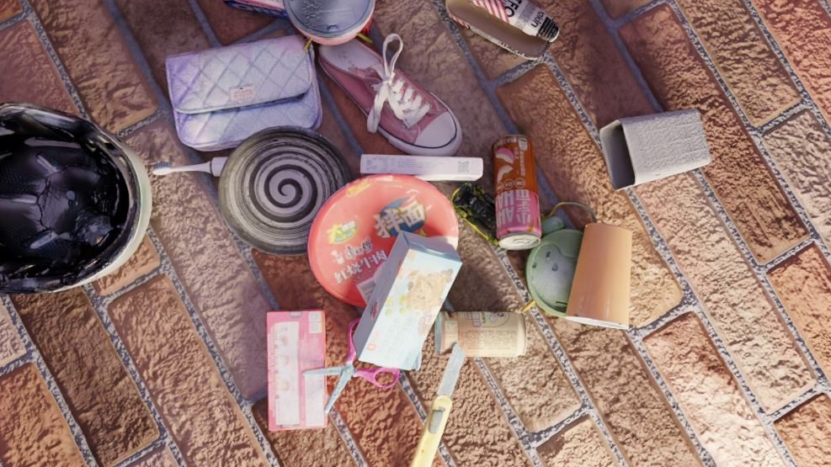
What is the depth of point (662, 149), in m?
1.001
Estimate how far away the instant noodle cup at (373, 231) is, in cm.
99.3
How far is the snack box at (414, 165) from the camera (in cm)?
102.4
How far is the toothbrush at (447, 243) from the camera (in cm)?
103.5
